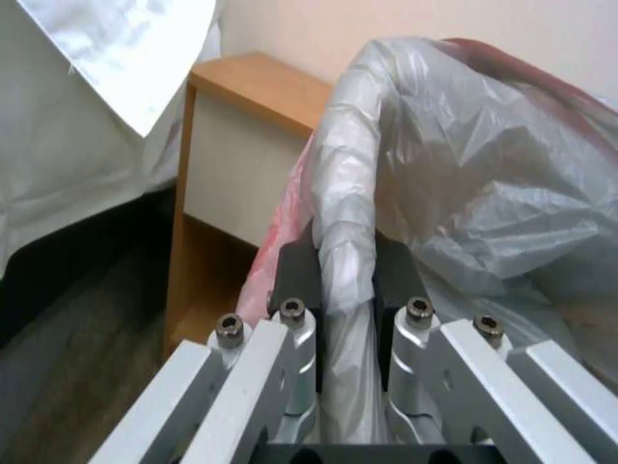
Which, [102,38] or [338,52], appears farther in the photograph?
[338,52]

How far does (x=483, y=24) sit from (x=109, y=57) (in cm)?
67.0

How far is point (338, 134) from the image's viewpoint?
97 millimetres

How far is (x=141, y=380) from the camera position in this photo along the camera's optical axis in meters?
0.567

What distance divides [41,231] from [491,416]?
14.00 inches

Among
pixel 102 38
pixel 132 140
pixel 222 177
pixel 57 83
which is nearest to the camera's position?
pixel 102 38

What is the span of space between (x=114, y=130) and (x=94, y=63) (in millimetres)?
141

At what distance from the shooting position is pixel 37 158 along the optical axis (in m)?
0.245

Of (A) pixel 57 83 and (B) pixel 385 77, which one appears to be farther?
(A) pixel 57 83

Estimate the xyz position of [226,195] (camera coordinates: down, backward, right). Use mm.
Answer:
(-40, -455, -120)

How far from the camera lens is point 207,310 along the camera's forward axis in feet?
2.161

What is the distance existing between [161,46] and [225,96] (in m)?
0.228

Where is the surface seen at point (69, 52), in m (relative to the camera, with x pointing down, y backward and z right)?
(-0.070, -0.163, -0.125)

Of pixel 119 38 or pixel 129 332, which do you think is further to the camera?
pixel 129 332

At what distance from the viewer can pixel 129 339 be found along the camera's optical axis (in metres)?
0.609

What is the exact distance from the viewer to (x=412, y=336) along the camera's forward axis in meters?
0.083

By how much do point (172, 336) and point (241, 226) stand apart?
24.8 centimetres

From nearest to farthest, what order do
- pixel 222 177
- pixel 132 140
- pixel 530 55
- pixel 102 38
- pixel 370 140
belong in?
pixel 370 140 → pixel 102 38 → pixel 132 140 → pixel 222 177 → pixel 530 55

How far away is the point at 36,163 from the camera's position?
246 millimetres

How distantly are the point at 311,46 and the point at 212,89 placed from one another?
0.340 m

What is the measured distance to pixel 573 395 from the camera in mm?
65

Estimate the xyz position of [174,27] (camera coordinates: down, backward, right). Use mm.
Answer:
(-92, -188, -81)

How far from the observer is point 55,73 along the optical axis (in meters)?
0.232
